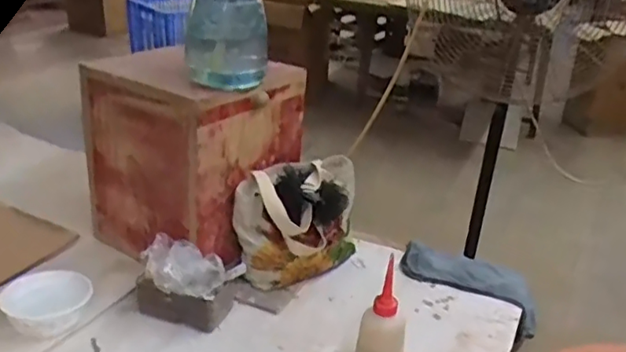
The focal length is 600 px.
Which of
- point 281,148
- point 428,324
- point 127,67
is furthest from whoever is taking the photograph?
point 127,67

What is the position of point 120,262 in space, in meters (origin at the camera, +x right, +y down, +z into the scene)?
(-0.307, 0.139, 0.951)

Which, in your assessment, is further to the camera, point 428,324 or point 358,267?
point 358,267

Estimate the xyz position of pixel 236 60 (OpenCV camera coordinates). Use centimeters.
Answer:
(-10.6, -16.1, 82.7)

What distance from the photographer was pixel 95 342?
801 mm

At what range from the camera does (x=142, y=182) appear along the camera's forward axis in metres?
0.895

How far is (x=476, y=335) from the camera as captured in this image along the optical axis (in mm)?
866

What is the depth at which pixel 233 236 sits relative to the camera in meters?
0.924

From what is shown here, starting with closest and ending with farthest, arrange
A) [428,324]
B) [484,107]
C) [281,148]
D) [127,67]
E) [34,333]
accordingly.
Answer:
1. [34,333]
2. [428,324]
3. [281,148]
4. [127,67]
5. [484,107]

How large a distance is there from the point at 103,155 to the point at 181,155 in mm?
182

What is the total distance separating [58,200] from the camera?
4.296 feet

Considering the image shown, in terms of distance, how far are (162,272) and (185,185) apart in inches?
4.96

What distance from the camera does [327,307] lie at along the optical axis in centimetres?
90.7

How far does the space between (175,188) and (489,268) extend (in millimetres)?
533

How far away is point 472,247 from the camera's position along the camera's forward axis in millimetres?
1598

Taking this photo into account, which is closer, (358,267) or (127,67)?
(358,267)

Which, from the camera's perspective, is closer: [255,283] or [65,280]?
[65,280]

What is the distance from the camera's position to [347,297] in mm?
927

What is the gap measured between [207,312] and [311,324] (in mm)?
154

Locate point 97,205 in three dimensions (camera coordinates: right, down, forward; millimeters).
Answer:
(-354, 49, 982)

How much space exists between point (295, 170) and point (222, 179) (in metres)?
0.129

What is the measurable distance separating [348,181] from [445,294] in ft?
0.781

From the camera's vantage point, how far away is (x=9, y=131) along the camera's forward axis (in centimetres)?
127.9
